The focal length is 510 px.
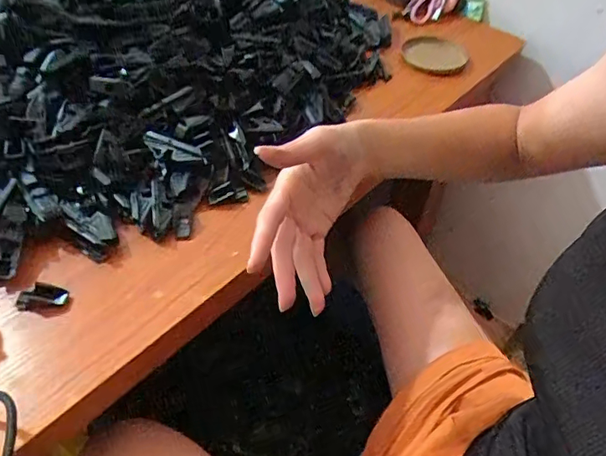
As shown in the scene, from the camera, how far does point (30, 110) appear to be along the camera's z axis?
0.572 metres

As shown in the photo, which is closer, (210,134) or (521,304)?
(210,134)

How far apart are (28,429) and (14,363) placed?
6.0 cm

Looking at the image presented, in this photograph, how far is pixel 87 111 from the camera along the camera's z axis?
54.6cm

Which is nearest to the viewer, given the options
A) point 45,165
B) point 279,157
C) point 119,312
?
point 279,157

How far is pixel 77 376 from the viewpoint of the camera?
399 millimetres

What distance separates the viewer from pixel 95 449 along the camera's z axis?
0.495 m

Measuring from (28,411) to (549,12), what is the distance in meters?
0.849

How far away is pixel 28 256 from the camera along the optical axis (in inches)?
18.51

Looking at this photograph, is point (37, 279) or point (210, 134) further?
point (210, 134)

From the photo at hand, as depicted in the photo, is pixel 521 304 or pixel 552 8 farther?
pixel 521 304

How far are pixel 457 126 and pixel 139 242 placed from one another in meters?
0.319

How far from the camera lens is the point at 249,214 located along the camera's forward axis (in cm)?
52.8

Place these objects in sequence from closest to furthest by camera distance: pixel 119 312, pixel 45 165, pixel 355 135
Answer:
pixel 355 135
pixel 119 312
pixel 45 165

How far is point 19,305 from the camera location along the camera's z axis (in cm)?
43.9

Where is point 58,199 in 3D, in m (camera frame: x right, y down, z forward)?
(-0.240, -0.028, 0.499)

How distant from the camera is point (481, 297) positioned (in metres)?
1.193

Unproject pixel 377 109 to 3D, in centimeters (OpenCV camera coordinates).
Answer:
(9.8, -15.5, 66.5)

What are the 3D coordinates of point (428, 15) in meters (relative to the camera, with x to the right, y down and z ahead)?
(0.199, -0.336, 0.804)

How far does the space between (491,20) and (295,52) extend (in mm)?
397

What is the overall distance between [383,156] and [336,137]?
0.208 feet

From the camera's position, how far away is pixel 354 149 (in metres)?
0.393

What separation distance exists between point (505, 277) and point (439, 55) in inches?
25.33
